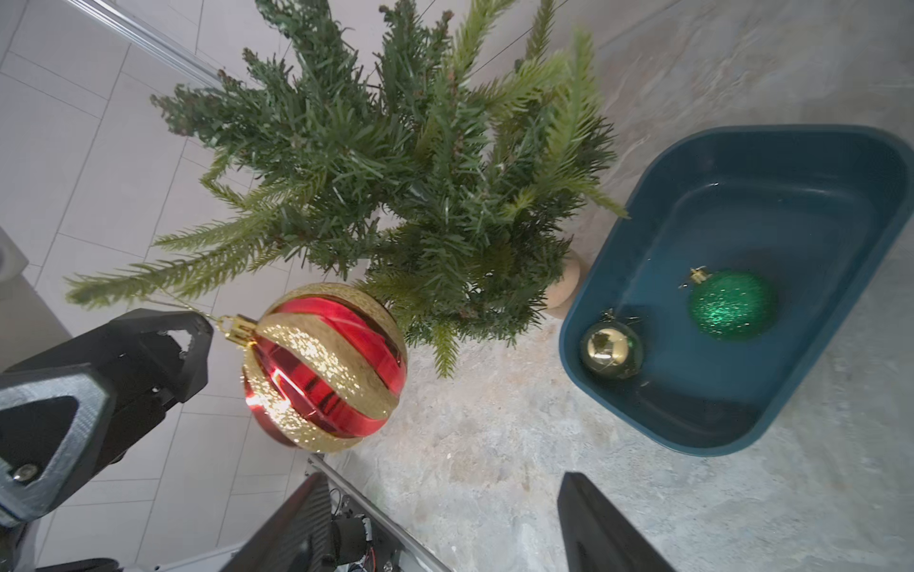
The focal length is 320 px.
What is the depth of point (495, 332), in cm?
24.0
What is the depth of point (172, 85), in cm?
64.1
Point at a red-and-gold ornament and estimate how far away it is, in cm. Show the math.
Position in the image: (325, 346)
Edges: (289, 292), (358, 442)
Size in the image = sqrt((358 - 289)^2 + (442 - 292)^2) = 165 px
Real size ≈ 8.1 cm
Distance from the camera = focal length * real size / size in the image = 320 * 8.1 / 165 = 15.7 cm
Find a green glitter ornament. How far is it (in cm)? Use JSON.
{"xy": [734, 299], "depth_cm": 25.2}
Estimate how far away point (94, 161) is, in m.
0.581
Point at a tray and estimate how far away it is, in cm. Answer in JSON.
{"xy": [788, 203], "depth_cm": 28.0}
